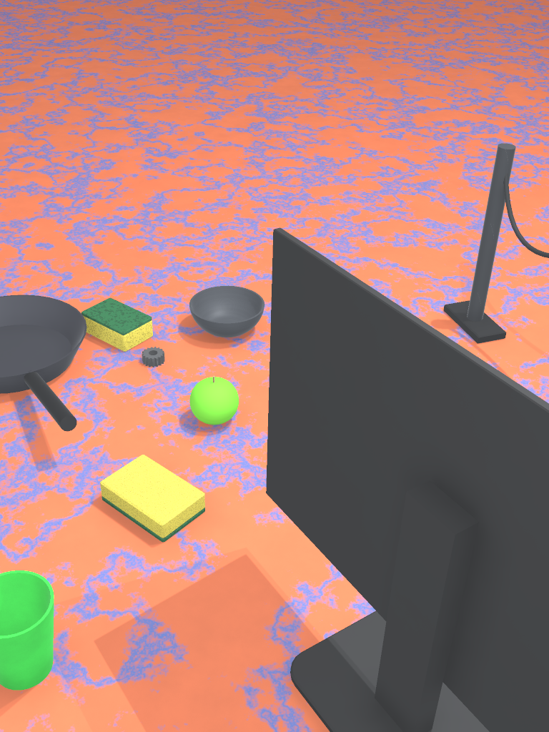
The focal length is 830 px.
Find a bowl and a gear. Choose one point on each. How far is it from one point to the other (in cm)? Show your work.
Bowl: at (226, 310), depth ≈ 141.6 cm
Gear: at (153, 357), depth ≈ 128.4 cm
Difference in the image plane ≈ 13.3 cm
Depth difference = 141.6 - 128.4 = 13.2 cm
Total distance = √(difference in the image plane² + depth difference²) = √(13.3² + 13.2²) = 18.7 cm
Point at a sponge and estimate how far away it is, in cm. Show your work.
Pixel: (153, 497)
Edges: (117, 471), (190, 522)
Size in the image = √((190 - 117)² + (522 - 471)²) = 89 px
Real size ≈ 11.5 cm
Depth = focal length · real size / size in the image = 830 · 11.5 / 89 = 107.2 cm
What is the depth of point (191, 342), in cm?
135.1
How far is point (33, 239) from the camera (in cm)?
164.9
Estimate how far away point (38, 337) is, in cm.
134.2
